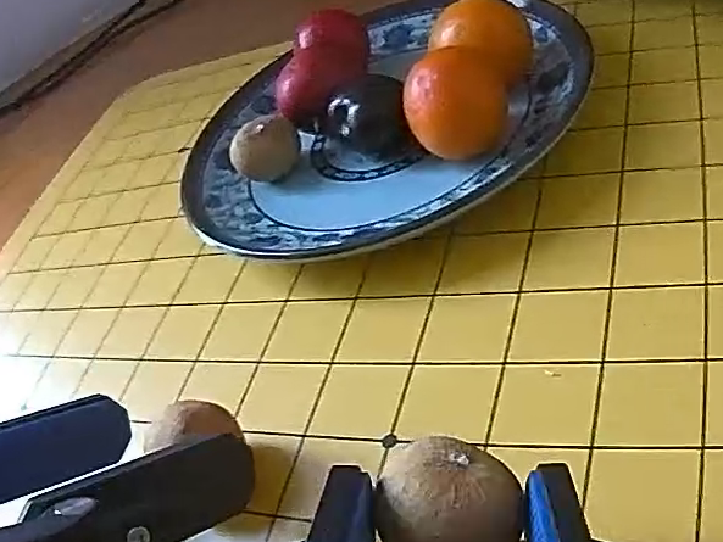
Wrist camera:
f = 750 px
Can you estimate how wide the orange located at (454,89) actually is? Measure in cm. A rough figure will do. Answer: Somewhere near 3 cm.
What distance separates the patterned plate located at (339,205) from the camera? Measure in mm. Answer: Estimated at 233 mm.
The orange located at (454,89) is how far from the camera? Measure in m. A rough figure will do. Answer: About 0.21 m from the camera.
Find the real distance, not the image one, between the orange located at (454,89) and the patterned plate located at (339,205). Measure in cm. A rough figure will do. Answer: Estimated: 5 cm.
